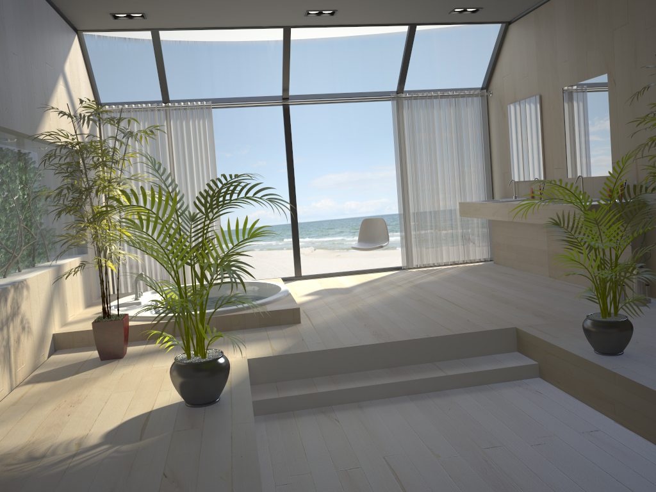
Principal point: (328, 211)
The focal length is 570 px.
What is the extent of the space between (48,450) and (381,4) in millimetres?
4559

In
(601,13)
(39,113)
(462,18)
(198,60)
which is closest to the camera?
(39,113)

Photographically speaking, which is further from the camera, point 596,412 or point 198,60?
point 198,60

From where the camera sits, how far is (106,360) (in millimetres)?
3766

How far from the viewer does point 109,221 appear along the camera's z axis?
356 centimetres

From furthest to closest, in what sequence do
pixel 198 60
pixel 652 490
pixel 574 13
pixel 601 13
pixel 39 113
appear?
1. pixel 198 60
2. pixel 574 13
3. pixel 601 13
4. pixel 39 113
5. pixel 652 490

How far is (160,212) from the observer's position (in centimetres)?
629

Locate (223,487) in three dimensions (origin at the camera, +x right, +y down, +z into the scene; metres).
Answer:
(-0.37, 0.98, 2.02)

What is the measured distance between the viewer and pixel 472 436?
287cm

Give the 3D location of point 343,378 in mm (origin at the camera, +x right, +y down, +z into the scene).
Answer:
(100, 1057, 3605)

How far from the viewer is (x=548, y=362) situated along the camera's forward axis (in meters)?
3.52

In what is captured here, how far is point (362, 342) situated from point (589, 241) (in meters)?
1.55

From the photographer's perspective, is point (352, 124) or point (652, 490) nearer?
point (652, 490)

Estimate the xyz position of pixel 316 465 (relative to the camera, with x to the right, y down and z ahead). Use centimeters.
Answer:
(-5, 120, 268)

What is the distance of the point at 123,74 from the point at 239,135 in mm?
3510

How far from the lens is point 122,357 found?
12.5 feet

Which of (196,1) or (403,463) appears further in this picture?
(196,1)

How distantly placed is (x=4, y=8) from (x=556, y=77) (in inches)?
185

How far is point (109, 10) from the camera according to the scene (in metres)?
5.04

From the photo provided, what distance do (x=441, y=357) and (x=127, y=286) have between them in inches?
150

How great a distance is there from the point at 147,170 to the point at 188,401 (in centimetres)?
390

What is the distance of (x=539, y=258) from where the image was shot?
5.83 meters

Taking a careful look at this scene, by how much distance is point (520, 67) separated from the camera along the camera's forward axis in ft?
20.2
